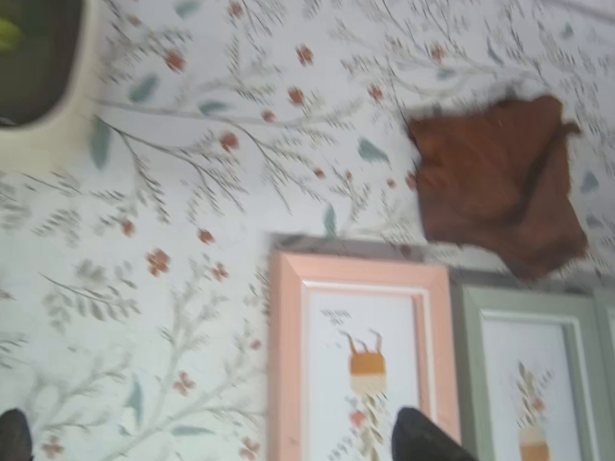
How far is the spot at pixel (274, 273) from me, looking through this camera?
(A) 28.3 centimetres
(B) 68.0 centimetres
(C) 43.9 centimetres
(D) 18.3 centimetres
A

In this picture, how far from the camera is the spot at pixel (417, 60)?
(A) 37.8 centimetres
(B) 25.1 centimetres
A

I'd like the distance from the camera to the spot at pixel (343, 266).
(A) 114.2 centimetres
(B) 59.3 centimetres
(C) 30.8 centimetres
C

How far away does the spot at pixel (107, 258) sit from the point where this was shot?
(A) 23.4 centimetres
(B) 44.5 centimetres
A

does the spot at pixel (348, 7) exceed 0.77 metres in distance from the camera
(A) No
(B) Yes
A

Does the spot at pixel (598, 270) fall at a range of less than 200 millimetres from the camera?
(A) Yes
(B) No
B

